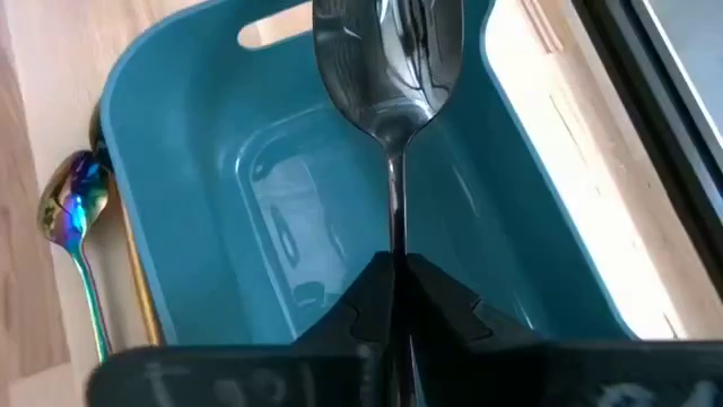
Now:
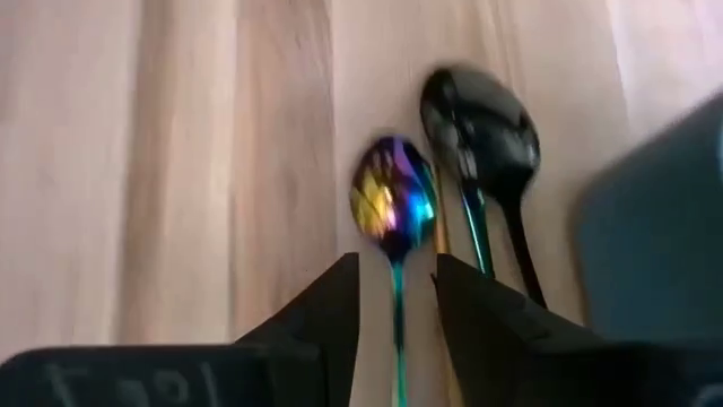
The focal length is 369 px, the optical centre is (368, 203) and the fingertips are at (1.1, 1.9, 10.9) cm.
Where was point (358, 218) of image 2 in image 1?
[53, 221]
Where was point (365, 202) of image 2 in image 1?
[59, 209]
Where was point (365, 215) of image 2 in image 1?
[56, 219]
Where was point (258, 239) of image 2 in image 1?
out of view
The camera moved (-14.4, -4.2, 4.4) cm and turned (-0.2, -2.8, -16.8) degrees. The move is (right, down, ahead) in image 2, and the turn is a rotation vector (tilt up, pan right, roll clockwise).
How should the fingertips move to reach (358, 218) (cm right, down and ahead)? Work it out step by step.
In image 1: (53, 221)
Lens distortion: small
With the camera's turn undone = (53, 221) rotated by (0.2, 2.8, 16.8) degrees = (91, 133)
Shift in x = 91 - 358 = -267 px
Pixels from centre = 91 - 368 = -277 px
Depth = (focal length × move right - pixels from centre × move ahead) / shift = (369 × (-14.4) - (-277) × 4.4) / (-267) = (-5313.6 - (-1218.8)) / (-267) = -4094.8 / (-267) = 15.3 cm
Right of the camera = (x - centre x) × depth / focal length = (358 - 368) × 15.3 / 369 = -0.4 cm
Down from the camera = (y - centre y) × depth / focal length = (218 - 203) × 15.3 / 369 = 0.6 cm
Offset = (right, down, depth) - fingertips = (-0.4, 0.6, 15.3) - (1.1, 1.9, 10.9) = (-1.5, -1.3, 4.4) cm
Between the fingers? no
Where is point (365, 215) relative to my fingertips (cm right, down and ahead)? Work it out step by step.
In image 1: (56, 219)
Lens distortion: small
With the camera's turn undone = (56, 219) rotated by (0.2, 2.8, 16.8) degrees = (94, 132)
Shift in x = 94 - 365 = -271 px
Pixels from centre = 94 - 368 = -274 px
Depth = (focal length × move right - pixels from centre × move ahead) / shift = (369 × (-14.4) - (-274) × 4.4) / (-271) = (-5313.6 - (-1205.6)) / (-271) = -4108 / (-271) = 15.2 cm
Right of the camera = (x - centre x) × depth / focal length = (365 - 368) × 15.2 / 369 = -0.1 cm
Down from the camera = (y - centre y) × depth / focal length = (215 - 203) × 15.2 / 369 = 0.5 cm
Offset = (right, down, depth) - fingertips = (-0.1, 0.5, 15.2) - (1.1, 1.9, 10.9) = (-1.2, -1.4, 4.3) cm
Between the fingers? no
